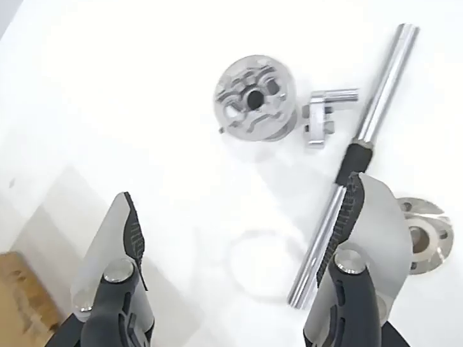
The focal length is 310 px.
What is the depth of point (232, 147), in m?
0.269
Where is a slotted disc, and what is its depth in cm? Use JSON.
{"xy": [255, 98], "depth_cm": 20.4}
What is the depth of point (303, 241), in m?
0.248
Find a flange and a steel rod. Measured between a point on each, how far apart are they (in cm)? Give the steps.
Flange: pixel (429, 236), depth ≈ 21.1 cm
Steel rod: pixel (381, 83), depth ≈ 22.5 cm
Difference across the image ≈ 11.7 cm
Depth difference = 22.5 - 21.1 = 1.4 cm
Straight-line distance = sqrt(difference across the image^2 + depth difference^2) = sqrt(11.7^2 + 1.4^2) = 11.8 cm
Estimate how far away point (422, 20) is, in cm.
21.9
